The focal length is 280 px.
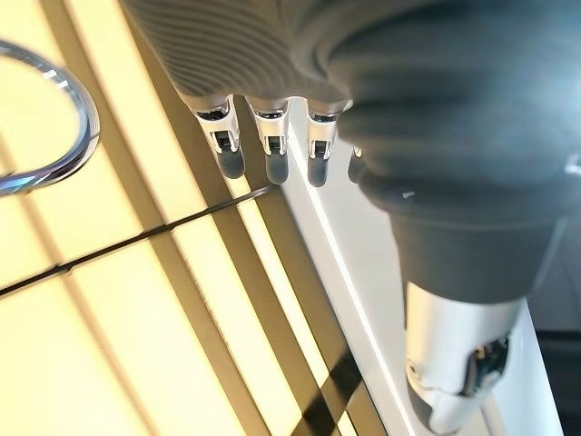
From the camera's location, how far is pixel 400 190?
2.42 inches

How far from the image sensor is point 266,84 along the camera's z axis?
0.291 ft

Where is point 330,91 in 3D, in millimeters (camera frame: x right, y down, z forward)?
(11, -46, 91)

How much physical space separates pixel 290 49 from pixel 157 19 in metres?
0.03

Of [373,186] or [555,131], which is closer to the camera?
[555,131]

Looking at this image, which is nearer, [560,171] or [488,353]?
[560,171]

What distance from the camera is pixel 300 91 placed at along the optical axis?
0.302ft

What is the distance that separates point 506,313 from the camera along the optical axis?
0.06 metres

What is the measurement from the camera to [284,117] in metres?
0.16

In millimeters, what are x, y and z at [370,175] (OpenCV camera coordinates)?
(18, -15, 71)

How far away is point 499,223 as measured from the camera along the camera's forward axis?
0.165ft

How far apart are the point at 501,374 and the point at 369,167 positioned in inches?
2.44

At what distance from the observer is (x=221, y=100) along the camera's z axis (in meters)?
0.11

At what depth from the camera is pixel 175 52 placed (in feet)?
0.27

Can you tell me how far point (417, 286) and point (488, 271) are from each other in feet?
0.05

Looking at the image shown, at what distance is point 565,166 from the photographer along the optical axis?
45mm

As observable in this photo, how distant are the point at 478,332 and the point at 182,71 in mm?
110

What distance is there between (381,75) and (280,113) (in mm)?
104

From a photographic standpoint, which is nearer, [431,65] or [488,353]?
[431,65]

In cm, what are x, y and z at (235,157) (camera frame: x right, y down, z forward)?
(-3.5, -4.4, 16.1)
